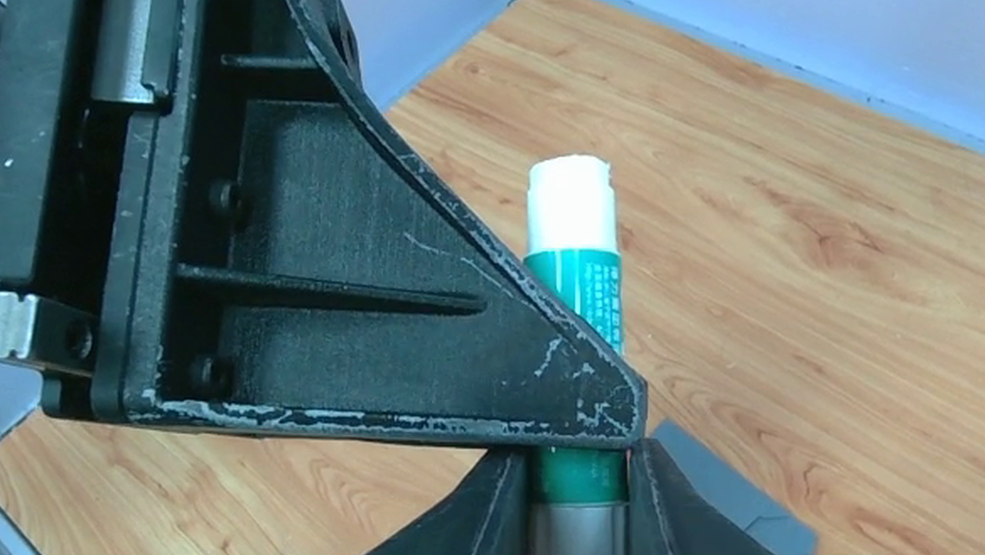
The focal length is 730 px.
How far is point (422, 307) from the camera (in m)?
0.126
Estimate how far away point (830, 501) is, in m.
0.478
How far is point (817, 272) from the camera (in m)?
0.568
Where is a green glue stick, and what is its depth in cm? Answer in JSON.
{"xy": [574, 257], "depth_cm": 13.8}
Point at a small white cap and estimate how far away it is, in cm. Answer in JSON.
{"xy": [569, 181], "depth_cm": 14.1}
